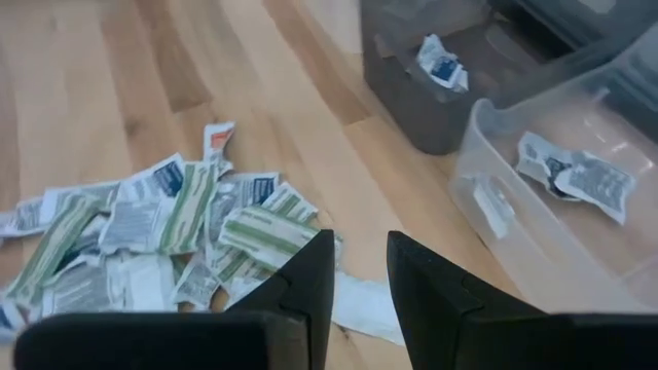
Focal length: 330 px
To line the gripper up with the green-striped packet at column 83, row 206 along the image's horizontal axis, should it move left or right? left
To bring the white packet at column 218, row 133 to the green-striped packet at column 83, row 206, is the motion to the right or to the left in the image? left
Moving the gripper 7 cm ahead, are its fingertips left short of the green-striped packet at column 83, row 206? Yes
